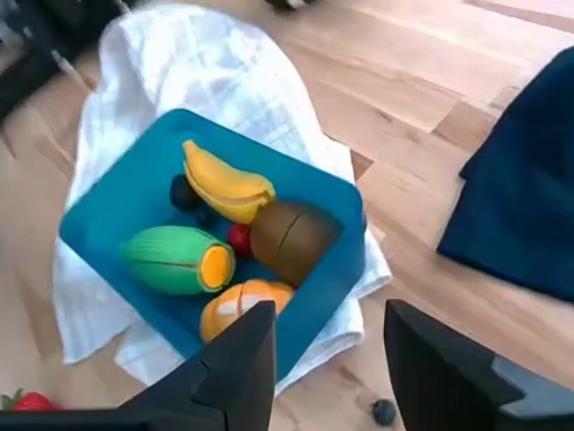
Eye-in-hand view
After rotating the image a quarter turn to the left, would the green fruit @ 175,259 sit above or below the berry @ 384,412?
below
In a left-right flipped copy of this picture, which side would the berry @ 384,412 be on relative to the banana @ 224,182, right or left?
left
